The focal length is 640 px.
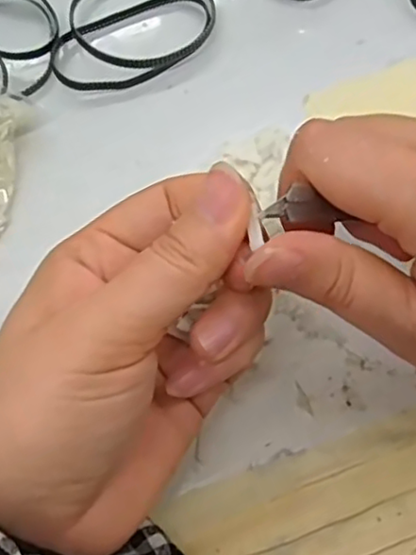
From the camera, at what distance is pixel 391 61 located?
28.4 centimetres

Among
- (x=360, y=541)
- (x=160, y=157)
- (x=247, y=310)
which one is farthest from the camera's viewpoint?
(x=160, y=157)

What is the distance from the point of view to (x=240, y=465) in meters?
0.23

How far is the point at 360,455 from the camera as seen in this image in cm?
23.3

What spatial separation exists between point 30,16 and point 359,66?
15.0 cm

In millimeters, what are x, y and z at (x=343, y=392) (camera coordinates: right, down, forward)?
(50, 43, 240)

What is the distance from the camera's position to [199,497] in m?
0.23

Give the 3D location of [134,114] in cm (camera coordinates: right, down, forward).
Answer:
(-3.2, -7.1, 27.8)

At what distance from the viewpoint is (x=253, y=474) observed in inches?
9.15

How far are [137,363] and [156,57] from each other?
0.17 metres

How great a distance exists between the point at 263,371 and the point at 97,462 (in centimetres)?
9.5

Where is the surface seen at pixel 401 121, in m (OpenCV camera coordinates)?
(0.055, -0.044, 0.182)

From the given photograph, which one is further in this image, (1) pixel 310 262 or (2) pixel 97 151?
(2) pixel 97 151

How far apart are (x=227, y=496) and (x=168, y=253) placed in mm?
106

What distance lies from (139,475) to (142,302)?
5.6cm

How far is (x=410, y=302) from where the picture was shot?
174 millimetres

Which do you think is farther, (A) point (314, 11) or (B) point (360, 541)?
(A) point (314, 11)

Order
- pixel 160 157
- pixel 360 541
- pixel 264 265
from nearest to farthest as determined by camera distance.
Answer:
pixel 264 265
pixel 360 541
pixel 160 157

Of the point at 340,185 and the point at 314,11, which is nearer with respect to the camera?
the point at 340,185

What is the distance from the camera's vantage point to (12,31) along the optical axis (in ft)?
0.95

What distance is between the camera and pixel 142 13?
29.0cm

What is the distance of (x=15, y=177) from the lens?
0.875 ft

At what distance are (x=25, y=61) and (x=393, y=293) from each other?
7.85 inches
